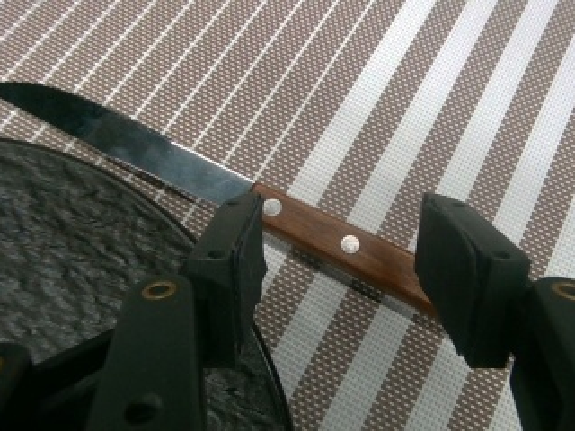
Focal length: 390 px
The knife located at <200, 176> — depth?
Maybe 13.7 centimeters.
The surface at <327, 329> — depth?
Maybe 12.4 centimeters.
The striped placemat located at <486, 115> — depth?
Maybe 14.3 centimeters.
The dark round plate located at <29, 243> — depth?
Maybe 11.5 centimeters.
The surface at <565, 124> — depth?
Maybe 14.1 centimeters.
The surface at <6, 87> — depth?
Maybe 14.9 centimeters.
